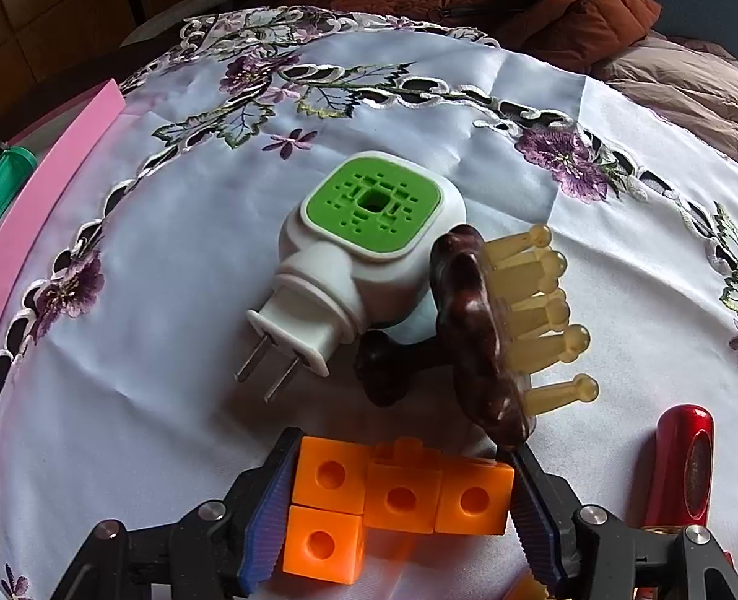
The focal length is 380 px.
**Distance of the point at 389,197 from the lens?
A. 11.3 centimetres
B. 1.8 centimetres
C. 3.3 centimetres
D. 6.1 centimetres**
A. 11.3 centimetres

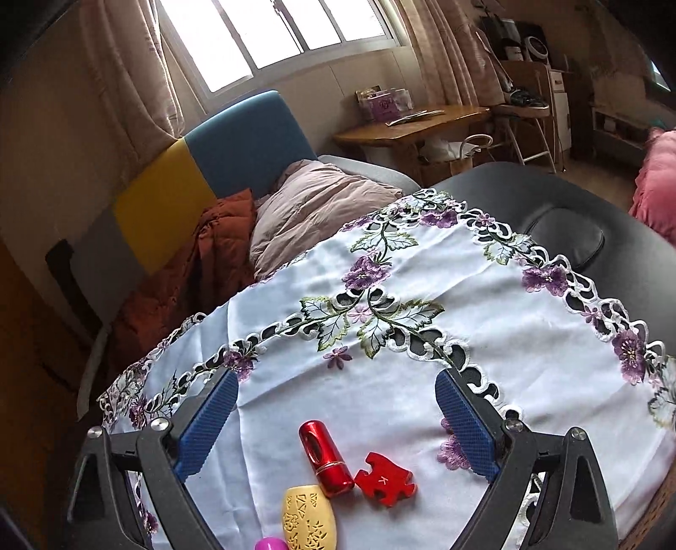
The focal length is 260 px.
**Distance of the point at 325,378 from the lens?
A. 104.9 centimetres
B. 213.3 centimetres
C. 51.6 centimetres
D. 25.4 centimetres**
D. 25.4 centimetres

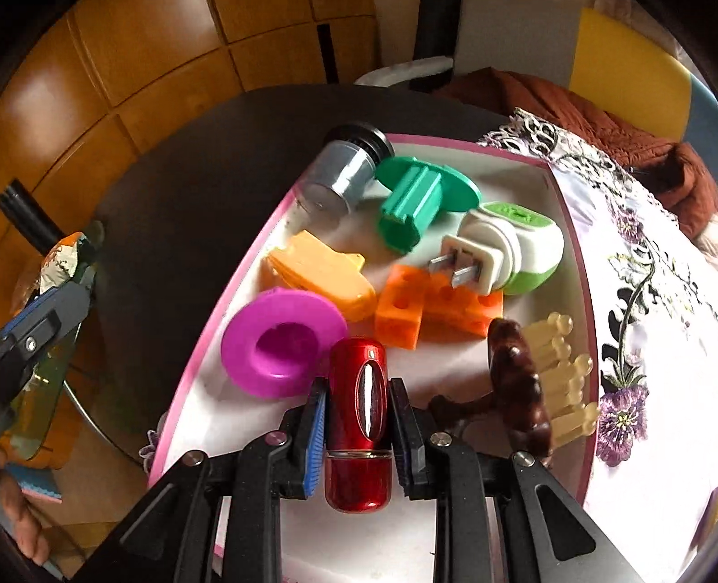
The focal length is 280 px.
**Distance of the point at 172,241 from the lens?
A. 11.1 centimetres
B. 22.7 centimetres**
B. 22.7 centimetres

